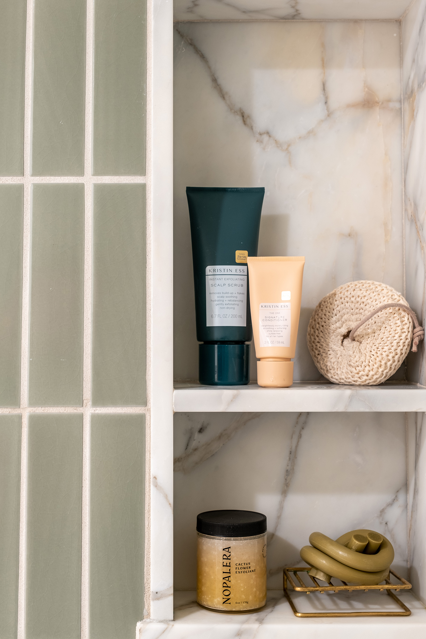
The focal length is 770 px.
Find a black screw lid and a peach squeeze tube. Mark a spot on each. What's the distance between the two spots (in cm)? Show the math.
Black screw lid: at (231, 523), depth ≈ 75.2 cm
Peach squeeze tube: at (275, 315), depth ≈ 77.0 cm
Difference across the image ≈ 20.7 cm
Depth difference = 77.0 - 75.2 = 1.8 cm
Straight-line distance = √(difference across the image² + depth difference²) = √(20.7² + 1.8²) = 20.8 cm
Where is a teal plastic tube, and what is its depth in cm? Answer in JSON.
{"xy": [223, 277], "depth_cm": 78.6}
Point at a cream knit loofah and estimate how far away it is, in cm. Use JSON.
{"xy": [367, 339], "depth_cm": 79.9}
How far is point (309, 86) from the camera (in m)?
0.88
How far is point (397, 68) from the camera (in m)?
0.88
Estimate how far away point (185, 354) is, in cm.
86.1
